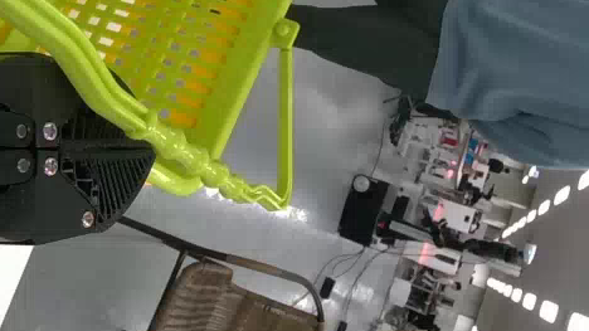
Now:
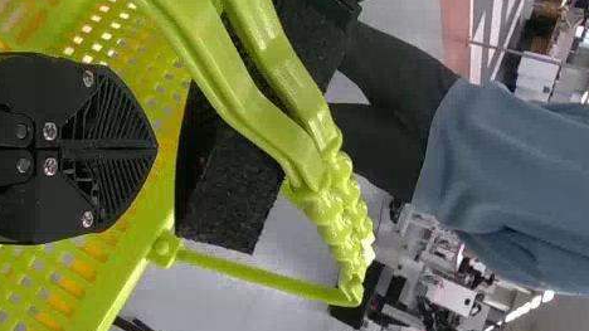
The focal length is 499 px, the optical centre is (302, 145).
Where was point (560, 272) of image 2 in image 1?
[574, 149]
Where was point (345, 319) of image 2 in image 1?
[353, 237]
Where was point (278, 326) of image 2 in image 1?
[293, 247]
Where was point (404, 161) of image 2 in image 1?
[419, 57]
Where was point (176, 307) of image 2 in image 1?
[200, 228]
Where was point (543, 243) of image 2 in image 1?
[557, 123]
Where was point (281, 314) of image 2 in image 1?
[295, 235]
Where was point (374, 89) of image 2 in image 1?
out of view
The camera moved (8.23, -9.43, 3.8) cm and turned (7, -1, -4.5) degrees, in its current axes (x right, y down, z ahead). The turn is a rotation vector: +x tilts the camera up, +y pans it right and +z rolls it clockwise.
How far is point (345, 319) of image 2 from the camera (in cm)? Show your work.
Match in image 1: (353, 237)
Lens distortion: small
With the camera's turn undone = (353, 237) rotated by (-7, 1, 4.5) degrees = (353, 306)
Shift in y = 306 − 319 = -13 px
Pixels from centre = 306 − 145 = 161 px
Depth = (focal length × move down − pixels from centre × move ahead) / shift = (499 × (-9.43) − 161 × 3.8) / (-13) = (-4705.57 − 611.8) / (-13) = -5317.37 / (-13) = 409.0 cm
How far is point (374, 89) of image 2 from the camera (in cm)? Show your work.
Match in image 1: out of view, so can't triangulate
Estimated depth ≈ 143.6 cm
